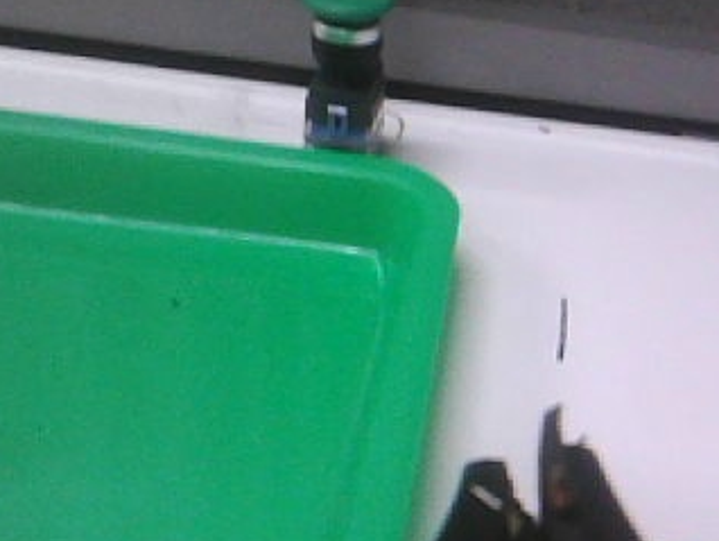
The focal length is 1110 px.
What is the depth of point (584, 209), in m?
0.480
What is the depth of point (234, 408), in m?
0.346
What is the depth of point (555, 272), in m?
0.436
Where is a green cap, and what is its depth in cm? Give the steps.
Location: (342, 1)
Endpoints: (304, 1), (392, 1)
Apparent span = 392 - 304 = 88 px
Physical span: about 3.5 cm
Depth = focal length * physical span / apparent span = 1110 * 3.5 / 88 = 44.1 cm
